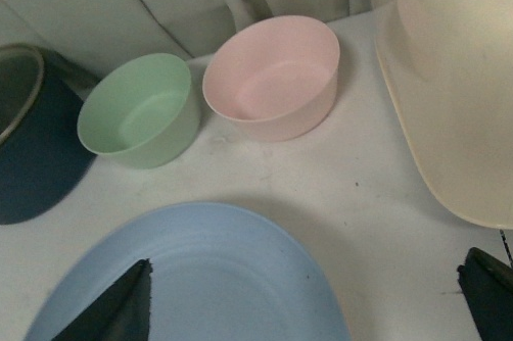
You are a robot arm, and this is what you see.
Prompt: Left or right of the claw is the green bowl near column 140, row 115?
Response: Easy: left.

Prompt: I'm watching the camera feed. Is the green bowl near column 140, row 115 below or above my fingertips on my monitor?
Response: The green bowl near column 140, row 115 appears above the fingertips in the camera image.

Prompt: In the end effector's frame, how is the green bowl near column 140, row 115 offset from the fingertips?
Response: Shift 12.7 cm to the left, 8.9 cm down and 31.1 cm forward.

